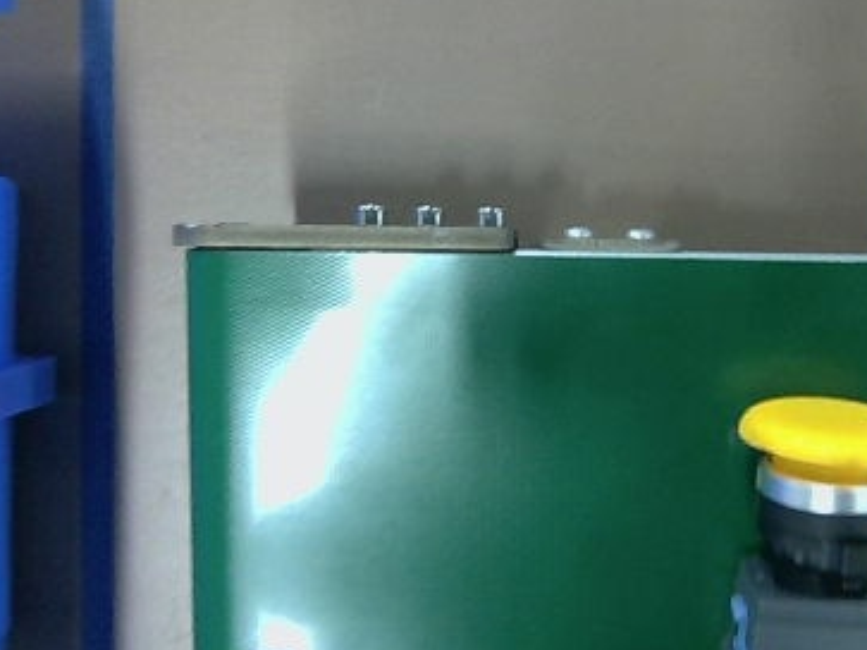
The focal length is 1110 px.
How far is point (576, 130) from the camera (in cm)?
32.7
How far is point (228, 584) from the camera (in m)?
0.266
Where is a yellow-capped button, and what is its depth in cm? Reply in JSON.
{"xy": [818, 438], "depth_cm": 25.4}
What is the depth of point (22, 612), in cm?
33.7
